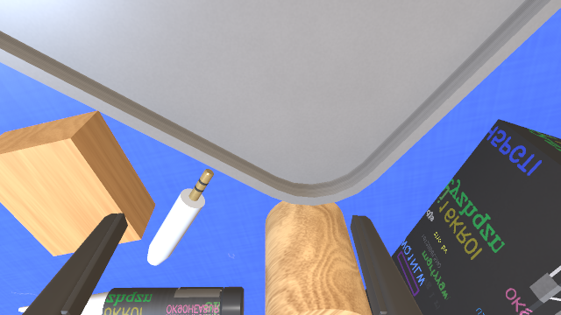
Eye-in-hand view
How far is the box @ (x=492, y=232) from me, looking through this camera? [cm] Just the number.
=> 9.7
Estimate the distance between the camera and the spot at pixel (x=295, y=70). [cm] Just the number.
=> 9.1
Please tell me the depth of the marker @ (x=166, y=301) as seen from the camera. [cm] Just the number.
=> 13.8
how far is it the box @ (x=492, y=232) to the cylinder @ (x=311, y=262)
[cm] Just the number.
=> 5.7
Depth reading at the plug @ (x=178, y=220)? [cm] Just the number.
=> 11.3
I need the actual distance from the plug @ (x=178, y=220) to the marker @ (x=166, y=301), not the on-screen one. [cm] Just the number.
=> 4.9
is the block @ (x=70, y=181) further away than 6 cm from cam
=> Yes
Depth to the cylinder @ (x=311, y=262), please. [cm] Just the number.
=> 9.5
